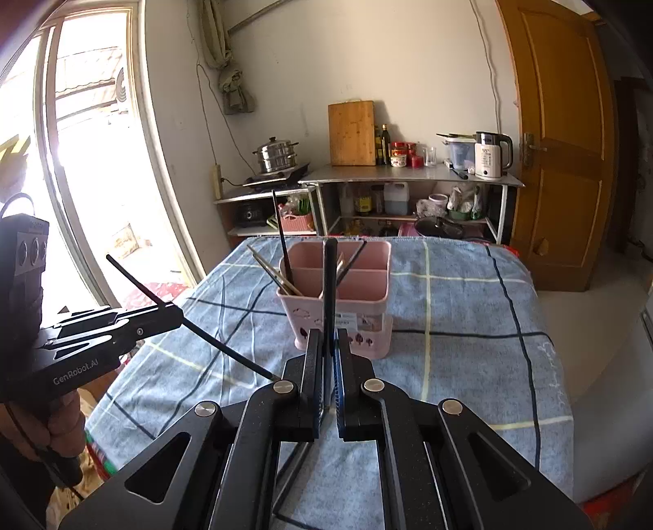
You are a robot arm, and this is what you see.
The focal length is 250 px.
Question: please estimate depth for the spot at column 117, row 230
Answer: 298.8 cm

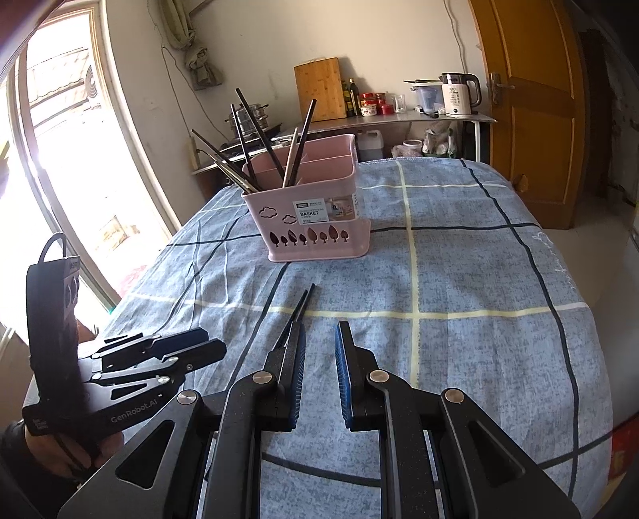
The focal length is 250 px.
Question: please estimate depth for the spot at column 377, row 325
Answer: 23.1 cm

